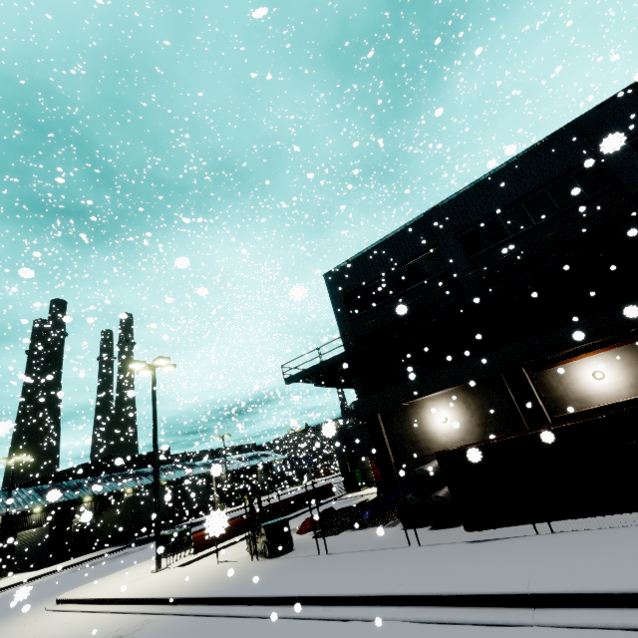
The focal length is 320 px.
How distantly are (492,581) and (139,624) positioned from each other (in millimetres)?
9841

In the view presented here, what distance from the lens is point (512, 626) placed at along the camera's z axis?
4.84m

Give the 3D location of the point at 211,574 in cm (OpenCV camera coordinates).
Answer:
(-383, 915, 1141)

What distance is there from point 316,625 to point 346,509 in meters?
10.9

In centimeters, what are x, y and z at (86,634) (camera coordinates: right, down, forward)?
(-693, 940, 950)

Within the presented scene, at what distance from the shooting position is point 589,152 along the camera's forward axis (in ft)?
51.0

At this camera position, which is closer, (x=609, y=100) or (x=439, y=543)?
(x=439, y=543)

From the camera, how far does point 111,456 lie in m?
44.2

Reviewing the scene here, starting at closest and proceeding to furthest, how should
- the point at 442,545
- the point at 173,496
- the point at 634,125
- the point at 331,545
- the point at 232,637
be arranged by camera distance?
the point at 232,637 → the point at 442,545 → the point at 331,545 → the point at 634,125 → the point at 173,496

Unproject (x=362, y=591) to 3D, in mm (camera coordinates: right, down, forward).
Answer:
(907, 5706, 6676)

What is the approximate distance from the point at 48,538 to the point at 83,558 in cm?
1244

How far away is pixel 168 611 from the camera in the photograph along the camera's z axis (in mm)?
9352

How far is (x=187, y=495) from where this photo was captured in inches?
1373

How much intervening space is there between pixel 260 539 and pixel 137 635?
5074 millimetres

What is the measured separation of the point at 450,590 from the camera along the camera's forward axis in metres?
5.76

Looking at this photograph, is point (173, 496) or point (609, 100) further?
point (173, 496)

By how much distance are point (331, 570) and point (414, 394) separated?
9898 millimetres

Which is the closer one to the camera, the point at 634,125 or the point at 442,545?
the point at 442,545

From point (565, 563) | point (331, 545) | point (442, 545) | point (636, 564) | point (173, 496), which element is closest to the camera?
point (636, 564)

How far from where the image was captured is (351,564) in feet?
28.3

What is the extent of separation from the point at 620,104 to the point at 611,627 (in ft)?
68.4

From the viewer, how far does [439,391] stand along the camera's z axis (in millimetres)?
16094

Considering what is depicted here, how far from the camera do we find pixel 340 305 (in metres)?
22.1
